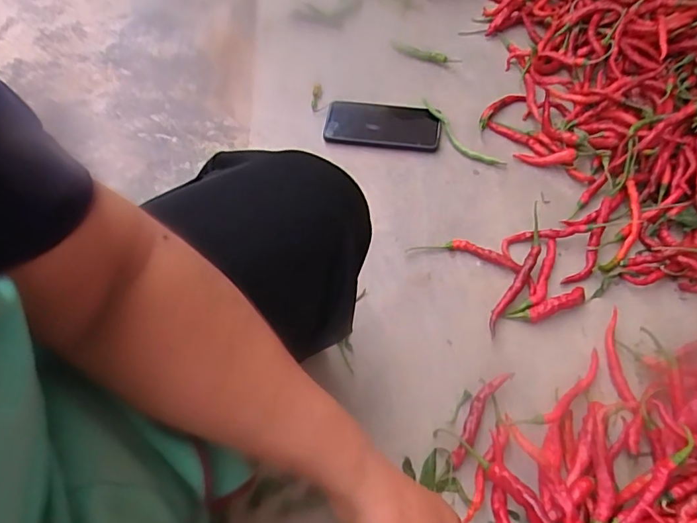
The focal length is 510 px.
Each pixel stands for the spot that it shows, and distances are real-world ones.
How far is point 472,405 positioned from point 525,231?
23.2cm

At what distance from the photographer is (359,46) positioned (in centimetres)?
92.5

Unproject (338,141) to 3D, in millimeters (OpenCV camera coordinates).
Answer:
(-14, -166, 707)

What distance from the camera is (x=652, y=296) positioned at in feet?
1.958

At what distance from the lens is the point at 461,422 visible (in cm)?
50.7

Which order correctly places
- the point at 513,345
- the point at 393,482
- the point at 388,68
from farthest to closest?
the point at 388,68
the point at 513,345
the point at 393,482

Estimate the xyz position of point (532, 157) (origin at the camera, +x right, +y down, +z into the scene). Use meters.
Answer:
(0.246, -0.139, 0.693)

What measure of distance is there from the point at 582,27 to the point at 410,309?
521 mm

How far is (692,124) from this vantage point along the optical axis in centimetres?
63.2

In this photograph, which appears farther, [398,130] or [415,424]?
[398,130]

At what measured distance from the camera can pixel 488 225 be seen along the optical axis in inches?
25.26

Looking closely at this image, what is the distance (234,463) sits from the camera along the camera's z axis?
0.338 m

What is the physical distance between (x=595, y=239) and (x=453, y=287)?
0.595ft

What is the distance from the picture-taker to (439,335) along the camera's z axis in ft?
1.855

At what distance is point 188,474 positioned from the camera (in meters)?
0.316

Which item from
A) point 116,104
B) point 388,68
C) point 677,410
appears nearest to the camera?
point 677,410

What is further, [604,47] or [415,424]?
[604,47]

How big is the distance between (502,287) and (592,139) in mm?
244

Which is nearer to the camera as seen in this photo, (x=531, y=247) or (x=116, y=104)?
(x=531, y=247)

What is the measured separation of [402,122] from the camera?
0.704 m

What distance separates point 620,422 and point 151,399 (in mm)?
448

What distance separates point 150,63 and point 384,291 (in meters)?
0.987

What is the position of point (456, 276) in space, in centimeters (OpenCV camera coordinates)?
(12.6, 1.8, 60.3)
